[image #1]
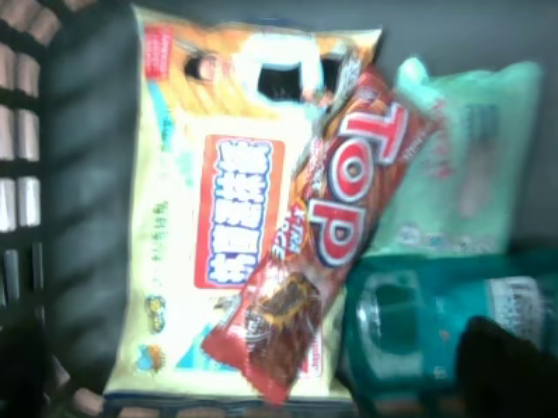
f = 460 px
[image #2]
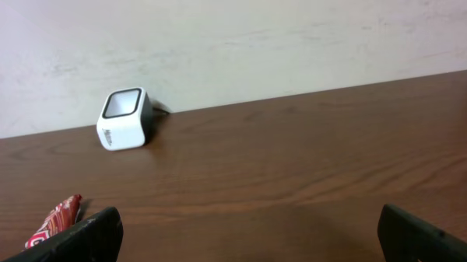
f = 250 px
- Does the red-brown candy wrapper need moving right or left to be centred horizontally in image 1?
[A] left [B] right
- [A] left
